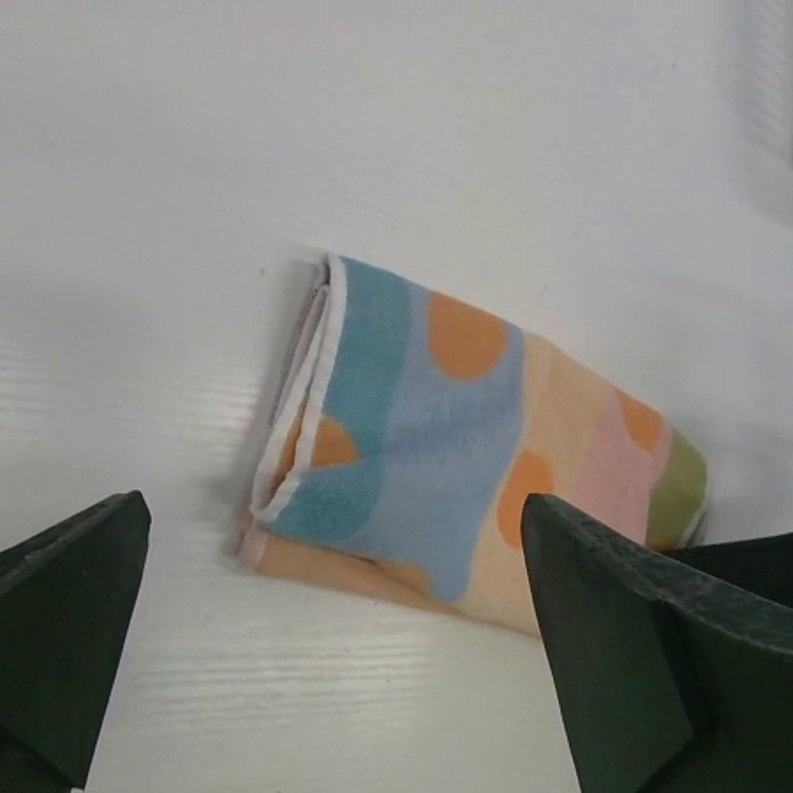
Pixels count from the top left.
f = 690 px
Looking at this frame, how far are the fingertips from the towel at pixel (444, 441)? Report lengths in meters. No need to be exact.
About 0.14 meters.
